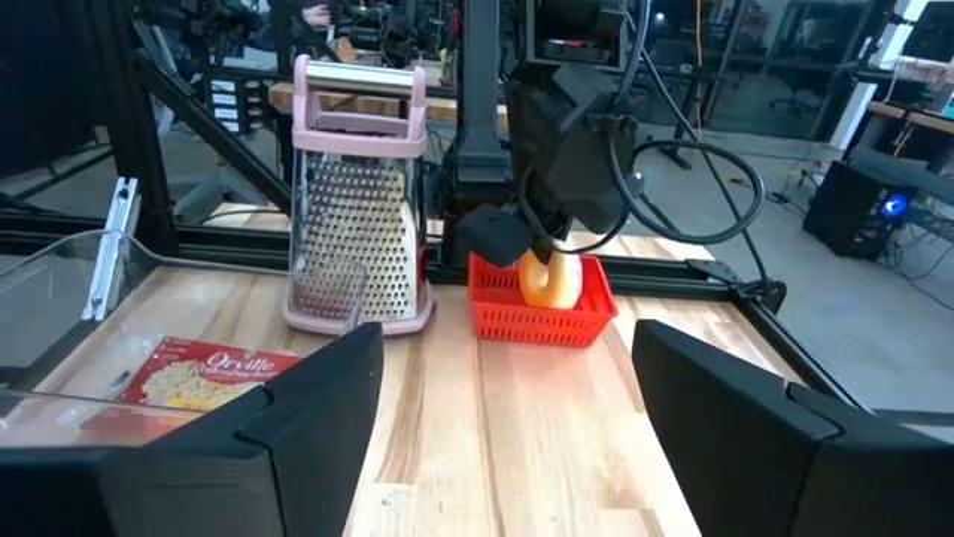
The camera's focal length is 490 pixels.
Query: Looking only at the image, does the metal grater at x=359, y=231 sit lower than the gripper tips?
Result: No.
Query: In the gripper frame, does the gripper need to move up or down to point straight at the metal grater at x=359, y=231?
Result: Down.
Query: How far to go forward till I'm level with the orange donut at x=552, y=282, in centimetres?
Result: 35.9 centimetres.
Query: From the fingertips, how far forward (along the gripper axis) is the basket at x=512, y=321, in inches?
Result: 14.0 inches.
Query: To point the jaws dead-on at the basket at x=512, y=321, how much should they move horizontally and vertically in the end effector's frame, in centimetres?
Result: 2.8 centimetres to the right, 17.5 centimetres down.
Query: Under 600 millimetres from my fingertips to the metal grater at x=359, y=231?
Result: Yes.
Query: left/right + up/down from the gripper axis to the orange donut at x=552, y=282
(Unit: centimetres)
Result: 6.7 centimetres to the right, 13.3 centimetres down.
